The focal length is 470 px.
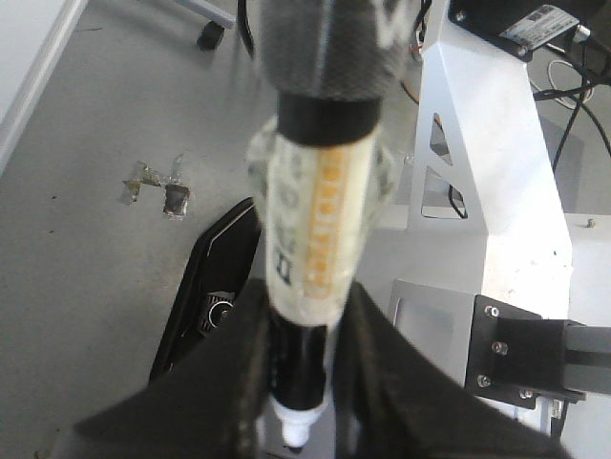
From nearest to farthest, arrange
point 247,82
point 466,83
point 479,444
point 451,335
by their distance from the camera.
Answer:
point 479,444 < point 451,335 < point 466,83 < point 247,82

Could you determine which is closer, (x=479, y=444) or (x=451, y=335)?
(x=479, y=444)

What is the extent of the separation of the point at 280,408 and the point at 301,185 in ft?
0.204

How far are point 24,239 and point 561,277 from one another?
888mm

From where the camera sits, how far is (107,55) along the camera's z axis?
1.006 meters

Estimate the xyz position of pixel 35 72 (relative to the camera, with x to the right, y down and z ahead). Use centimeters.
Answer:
(-19.9, -10.0, 34.7)

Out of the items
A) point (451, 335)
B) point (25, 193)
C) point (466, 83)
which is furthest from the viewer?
point (25, 193)

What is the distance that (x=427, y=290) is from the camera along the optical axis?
447 mm

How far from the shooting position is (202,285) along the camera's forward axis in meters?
0.920

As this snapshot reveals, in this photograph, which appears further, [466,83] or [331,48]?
[466,83]

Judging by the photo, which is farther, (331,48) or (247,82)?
(247,82)

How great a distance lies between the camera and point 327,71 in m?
0.066

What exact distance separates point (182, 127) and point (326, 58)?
40.74 inches

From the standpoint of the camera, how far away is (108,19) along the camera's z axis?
1022 mm

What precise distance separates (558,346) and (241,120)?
90.8cm

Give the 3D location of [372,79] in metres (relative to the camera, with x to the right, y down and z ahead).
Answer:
(0.010, -0.019, 0.068)

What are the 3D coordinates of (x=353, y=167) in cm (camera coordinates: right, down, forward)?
(0.8, -0.7, 7.7)

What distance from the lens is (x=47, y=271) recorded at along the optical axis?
89.2 cm

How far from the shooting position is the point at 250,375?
0.077m

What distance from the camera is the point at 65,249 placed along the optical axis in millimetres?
912

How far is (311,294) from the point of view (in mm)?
92

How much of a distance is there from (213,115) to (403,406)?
1.070 m

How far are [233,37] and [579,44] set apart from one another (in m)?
0.847
